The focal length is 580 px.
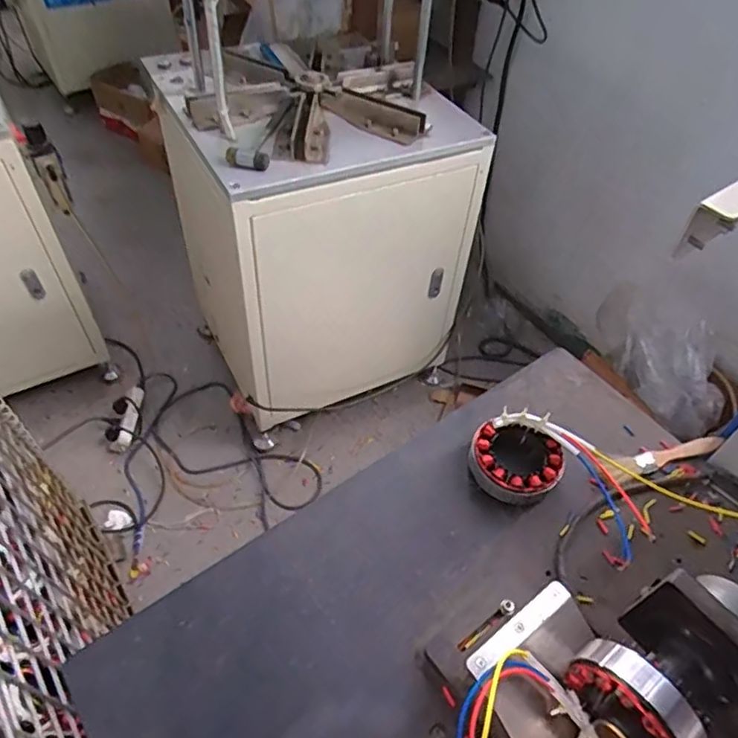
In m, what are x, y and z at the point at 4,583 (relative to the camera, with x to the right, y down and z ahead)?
(-0.376, 0.222, 0.600)

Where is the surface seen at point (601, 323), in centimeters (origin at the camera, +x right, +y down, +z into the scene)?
(55.0, -10.6, 137.5)

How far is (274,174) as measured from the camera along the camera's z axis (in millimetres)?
999

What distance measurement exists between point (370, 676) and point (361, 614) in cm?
4.7

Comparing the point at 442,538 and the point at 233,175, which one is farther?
the point at 233,175

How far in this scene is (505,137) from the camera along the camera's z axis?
65.13 inches

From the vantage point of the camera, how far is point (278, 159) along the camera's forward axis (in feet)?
3.282

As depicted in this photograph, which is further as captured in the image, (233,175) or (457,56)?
(457,56)

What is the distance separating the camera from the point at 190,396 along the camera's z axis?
1.589m

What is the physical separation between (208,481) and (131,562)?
24.2 centimetres

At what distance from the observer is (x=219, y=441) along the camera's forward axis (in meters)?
1.495

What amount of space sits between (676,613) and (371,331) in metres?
1.015

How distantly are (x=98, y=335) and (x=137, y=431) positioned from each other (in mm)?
276

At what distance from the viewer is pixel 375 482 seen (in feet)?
1.820

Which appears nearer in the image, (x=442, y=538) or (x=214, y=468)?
(x=442, y=538)

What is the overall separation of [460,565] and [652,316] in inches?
36.94

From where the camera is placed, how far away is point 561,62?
1462 mm

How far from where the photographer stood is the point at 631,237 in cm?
157.3

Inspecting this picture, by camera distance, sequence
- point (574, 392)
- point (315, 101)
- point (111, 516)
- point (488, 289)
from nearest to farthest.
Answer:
point (574, 392) < point (315, 101) < point (111, 516) < point (488, 289)

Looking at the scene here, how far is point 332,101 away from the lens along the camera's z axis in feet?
3.689

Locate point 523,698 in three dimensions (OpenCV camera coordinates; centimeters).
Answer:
(11.1, 23.7, 41.9)

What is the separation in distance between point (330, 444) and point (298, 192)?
73.0cm

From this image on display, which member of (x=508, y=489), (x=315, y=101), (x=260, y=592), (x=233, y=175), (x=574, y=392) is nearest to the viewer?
(x=260, y=592)
